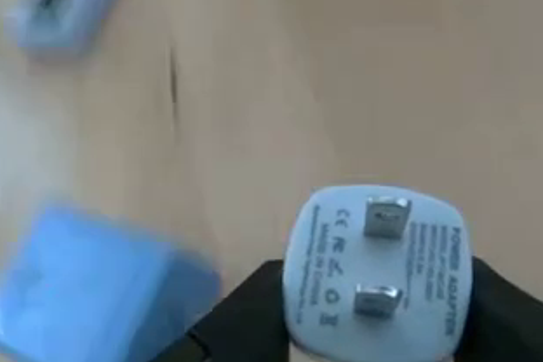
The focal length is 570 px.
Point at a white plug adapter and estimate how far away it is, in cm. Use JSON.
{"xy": [376, 277], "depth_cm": 9.1}
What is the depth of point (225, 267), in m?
0.17
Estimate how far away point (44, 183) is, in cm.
21.1
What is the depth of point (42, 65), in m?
0.24
